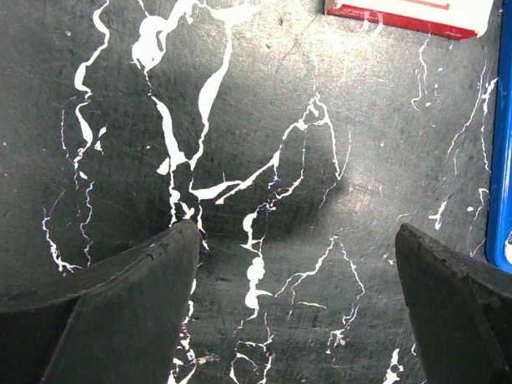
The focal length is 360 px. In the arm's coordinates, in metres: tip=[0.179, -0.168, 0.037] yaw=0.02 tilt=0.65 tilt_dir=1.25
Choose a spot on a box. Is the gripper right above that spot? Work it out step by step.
Box: pixel (444, 9)
Going straight down, the gripper lands at: (283, 211)
Gap right in the image ≈ 0.063 m
Gap up in the image ≈ 0.088 m
Image right, in the arm's axes = (cos(yaw), sin(yaw)) = (cos(0.02), sin(0.02)) = (1.000, 0.020)
Image up, in the arm's axes = (-sin(yaw), cos(yaw)) = (-0.020, 1.000)
Move = gap right * image right + gap up * image up = 0.063 * (1.000, 0.020) + 0.088 * (-0.020, 1.000) = (0.061, 0.089) m
Goal = tip + move = (0.179, -0.168) + (0.061, 0.089) = (0.240, -0.079) m
Distance to move = sqrt(0.061^2 + 0.089^2) = 0.108 m
Lined up (within 0.02 m)? 0.108 >= 0.02, so no
